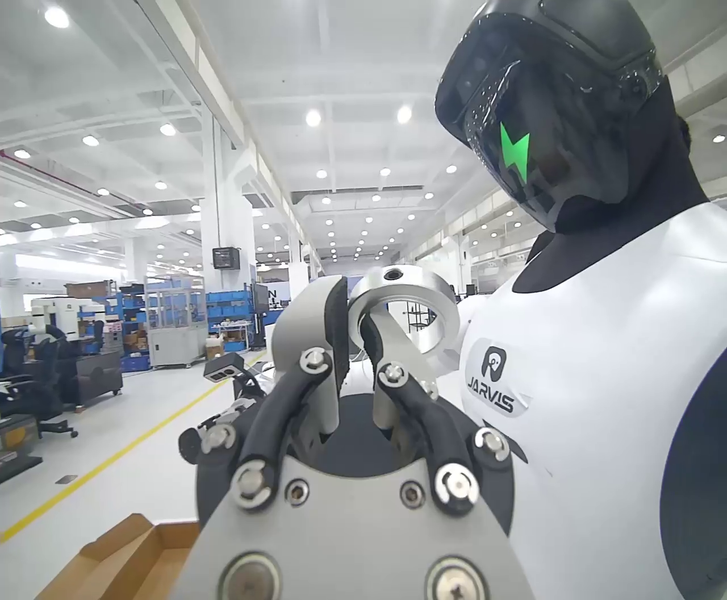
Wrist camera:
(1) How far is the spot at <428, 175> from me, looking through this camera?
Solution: roughly 701.0 centimetres
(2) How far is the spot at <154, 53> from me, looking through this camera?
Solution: roughly 361.1 centimetres
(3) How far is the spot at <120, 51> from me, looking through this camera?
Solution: roughly 351.7 centimetres
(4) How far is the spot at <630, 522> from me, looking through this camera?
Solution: roughly 14.3 centimetres
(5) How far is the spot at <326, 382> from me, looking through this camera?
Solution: roughly 8.7 centimetres
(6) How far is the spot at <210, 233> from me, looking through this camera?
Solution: roughly 544.6 centimetres
